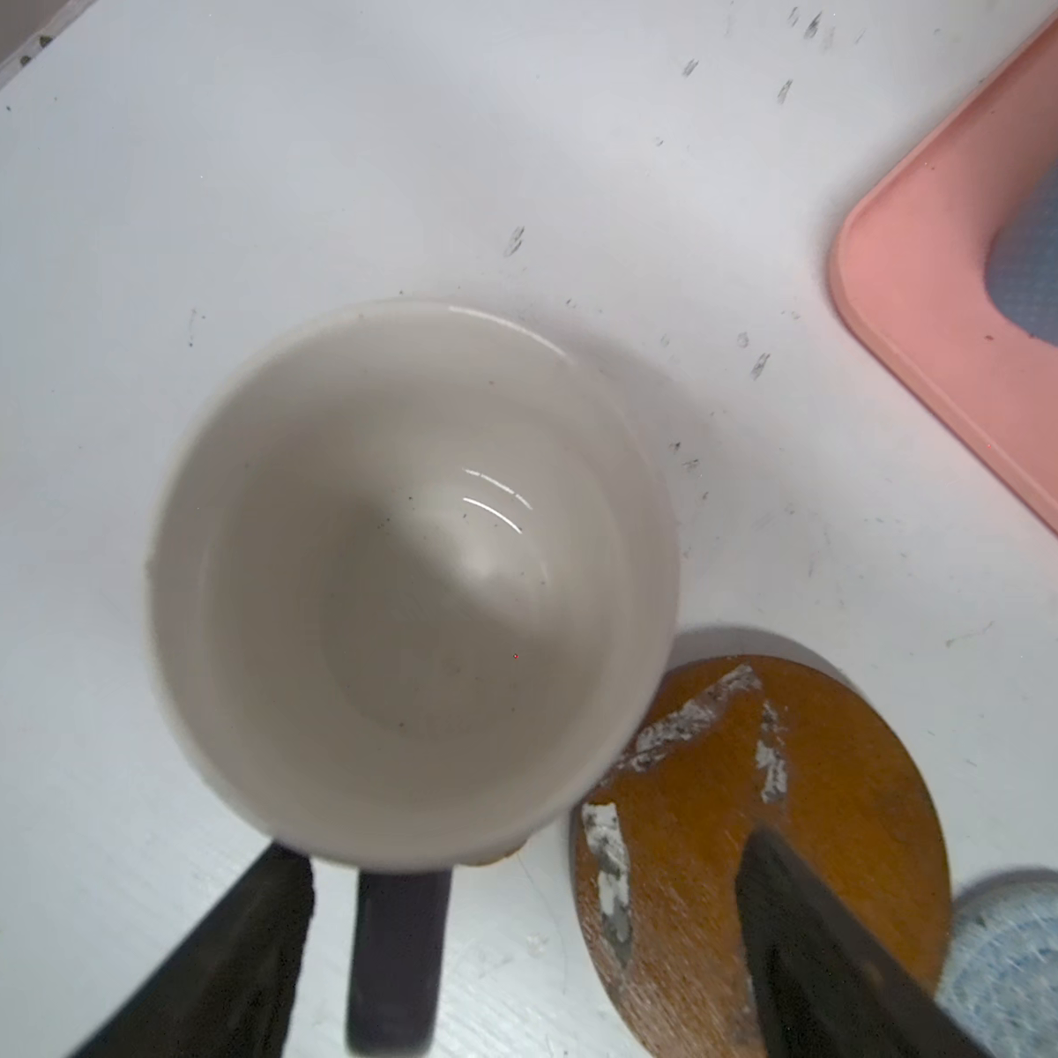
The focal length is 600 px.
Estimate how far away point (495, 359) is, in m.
0.110
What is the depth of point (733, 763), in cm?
17.5
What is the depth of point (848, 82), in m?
0.248
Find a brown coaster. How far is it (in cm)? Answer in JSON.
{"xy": [757, 743], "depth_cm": 17.7}
